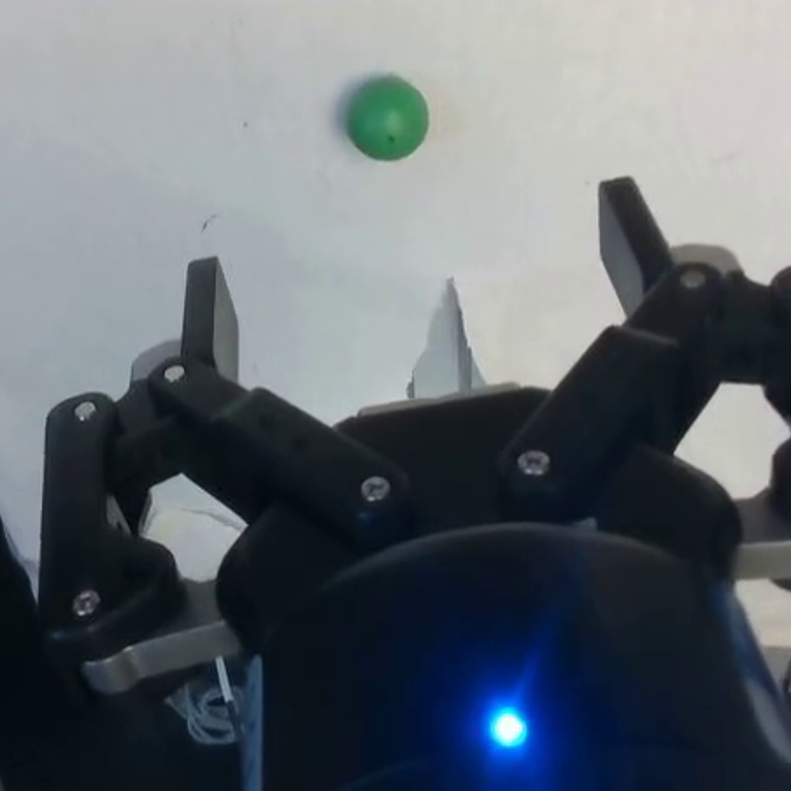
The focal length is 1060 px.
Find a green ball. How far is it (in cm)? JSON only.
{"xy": [388, 111], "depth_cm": 55.8}
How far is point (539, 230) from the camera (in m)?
0.645
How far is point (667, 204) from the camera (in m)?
0.626
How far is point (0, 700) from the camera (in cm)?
113.0
